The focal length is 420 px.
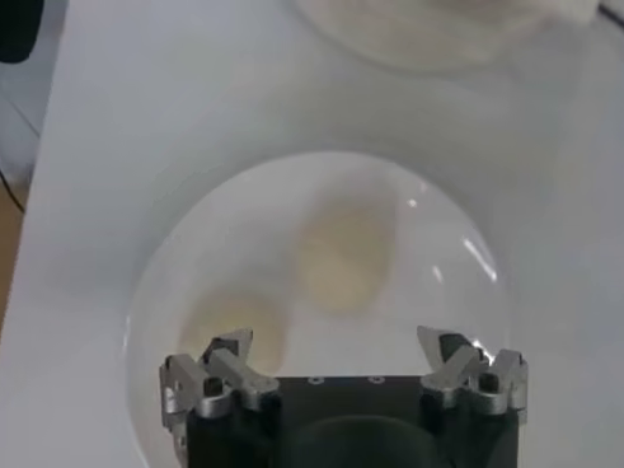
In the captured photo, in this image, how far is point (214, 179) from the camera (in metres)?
0.328

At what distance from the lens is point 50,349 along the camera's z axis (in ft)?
0.991

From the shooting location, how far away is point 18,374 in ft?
0.976

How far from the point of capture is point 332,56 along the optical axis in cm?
34.8

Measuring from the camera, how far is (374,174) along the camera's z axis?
335 mm

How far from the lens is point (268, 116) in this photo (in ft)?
1.106

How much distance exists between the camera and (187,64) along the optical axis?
32.5 centimetres

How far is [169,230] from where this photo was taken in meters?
0.321

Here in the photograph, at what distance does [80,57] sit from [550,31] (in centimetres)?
41.0

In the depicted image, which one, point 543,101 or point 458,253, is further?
point 543,101

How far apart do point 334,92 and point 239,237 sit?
14.3 cm

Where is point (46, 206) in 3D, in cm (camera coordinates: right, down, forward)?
(-19.2, -2.0, 30.3)

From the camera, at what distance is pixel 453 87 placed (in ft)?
1.217

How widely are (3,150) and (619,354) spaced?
3.172 feet

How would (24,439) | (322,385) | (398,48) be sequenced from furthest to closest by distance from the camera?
1. (398,48)
2. (24,439)
3. (322,385)

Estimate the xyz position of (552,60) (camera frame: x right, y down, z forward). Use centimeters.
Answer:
(22.7, -16.4, 39.2)

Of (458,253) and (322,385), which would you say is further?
(458,253)

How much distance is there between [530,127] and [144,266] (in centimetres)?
35.9

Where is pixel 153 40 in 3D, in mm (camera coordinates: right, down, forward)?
(-121, -147, 320)

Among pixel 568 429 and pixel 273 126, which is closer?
pixel 273 126

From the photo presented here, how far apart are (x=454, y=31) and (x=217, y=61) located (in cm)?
20.9

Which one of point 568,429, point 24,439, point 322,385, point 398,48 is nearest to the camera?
point 322,385

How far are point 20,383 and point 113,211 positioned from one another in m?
0.139
